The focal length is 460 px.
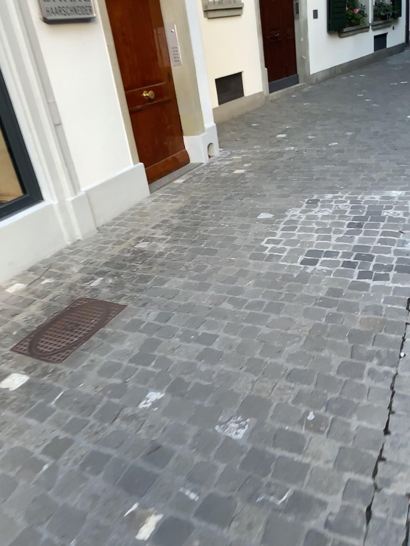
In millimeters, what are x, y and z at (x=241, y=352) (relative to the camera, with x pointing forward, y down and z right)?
(2016, 376, 165)

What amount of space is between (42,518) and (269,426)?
79 centimetres

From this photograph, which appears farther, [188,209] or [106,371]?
[188,209]

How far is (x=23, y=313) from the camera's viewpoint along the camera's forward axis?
2596 millimetres

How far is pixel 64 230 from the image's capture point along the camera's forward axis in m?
3.41

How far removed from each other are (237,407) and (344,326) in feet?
2.20

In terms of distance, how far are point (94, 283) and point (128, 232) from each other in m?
0.78

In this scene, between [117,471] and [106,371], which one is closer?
[117,471]

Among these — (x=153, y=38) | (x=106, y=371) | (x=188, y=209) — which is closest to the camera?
(x=106, y=371)

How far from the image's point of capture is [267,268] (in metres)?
2.65

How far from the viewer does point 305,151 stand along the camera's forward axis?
4.77 meters

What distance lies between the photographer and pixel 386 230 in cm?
286

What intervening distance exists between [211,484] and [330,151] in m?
3.93

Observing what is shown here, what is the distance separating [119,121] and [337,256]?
2.25 m

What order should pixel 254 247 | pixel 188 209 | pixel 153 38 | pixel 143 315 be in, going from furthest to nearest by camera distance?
pixel 153 38
pixel 188 209
pixel 254 247
pixel 143 315

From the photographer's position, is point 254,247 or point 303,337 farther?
point 254,247

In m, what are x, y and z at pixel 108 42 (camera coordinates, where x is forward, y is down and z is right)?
(3.64, -1.80, -0.76)

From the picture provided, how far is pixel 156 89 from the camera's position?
451 cm

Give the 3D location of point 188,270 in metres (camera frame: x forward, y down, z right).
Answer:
(2.77, 0.02, -0.10)

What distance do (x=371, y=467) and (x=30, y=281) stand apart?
2298mm

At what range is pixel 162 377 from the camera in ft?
6.36

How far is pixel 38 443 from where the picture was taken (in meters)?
1.70

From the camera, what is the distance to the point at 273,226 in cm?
319
